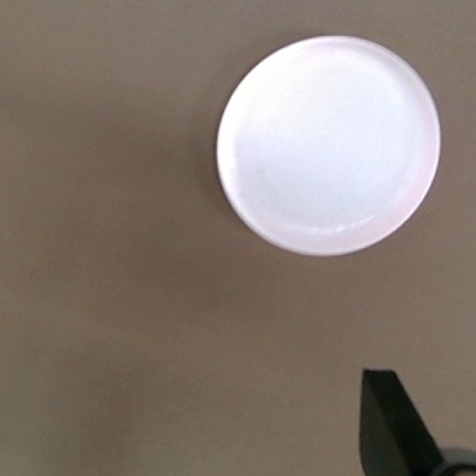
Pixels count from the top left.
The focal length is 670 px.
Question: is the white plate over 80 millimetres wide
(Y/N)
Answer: Y.

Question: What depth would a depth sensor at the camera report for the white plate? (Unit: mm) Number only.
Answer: 563

